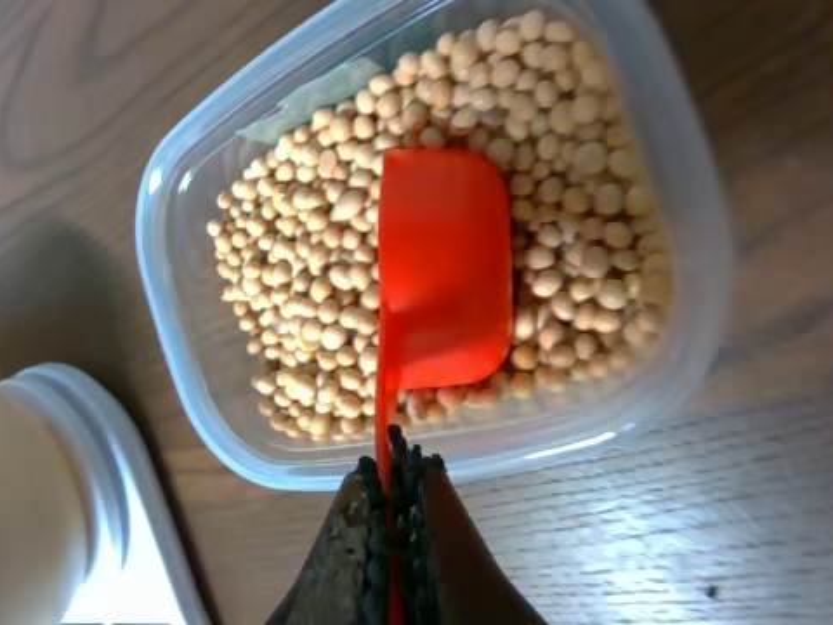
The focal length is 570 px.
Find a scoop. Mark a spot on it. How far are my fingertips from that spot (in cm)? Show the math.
Where the fingertips would meet: at (378, 516), depth ≈ 9.5 cm
Scoop: at (445, 250), depth ≈ 12.7 cm
Ahead = object depth - fingertip depth = 12.7 - 9.5 = 3.2 cm
Right of the fingertips ≈ 1.5 cm
Down from the fingertips ≈ -4.8 cm
Total distance = √(ahead² + right² + down²) = √(3.2² + 1.5² + (-4.8)²) = 6.0 cm
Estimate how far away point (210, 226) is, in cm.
18.8
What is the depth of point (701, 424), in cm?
17.2
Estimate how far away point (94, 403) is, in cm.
31.2
